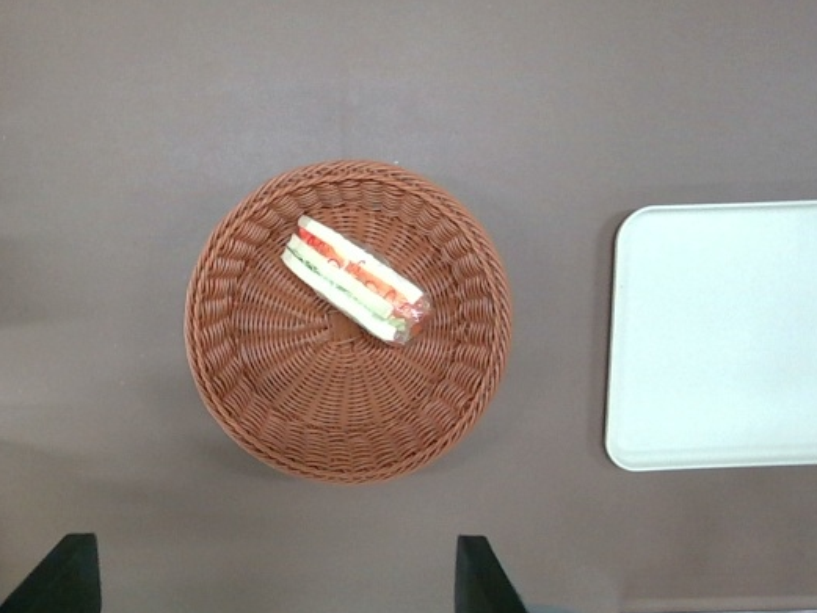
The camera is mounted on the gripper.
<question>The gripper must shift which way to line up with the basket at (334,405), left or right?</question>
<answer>Right</answer>
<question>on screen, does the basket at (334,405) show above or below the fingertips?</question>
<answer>Above</answer>
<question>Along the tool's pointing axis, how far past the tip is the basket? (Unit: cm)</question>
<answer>Around 43.7cm</answer>
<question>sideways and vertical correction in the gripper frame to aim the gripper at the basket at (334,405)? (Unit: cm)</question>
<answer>Right 2.2cm, down 7.6cm</answer>
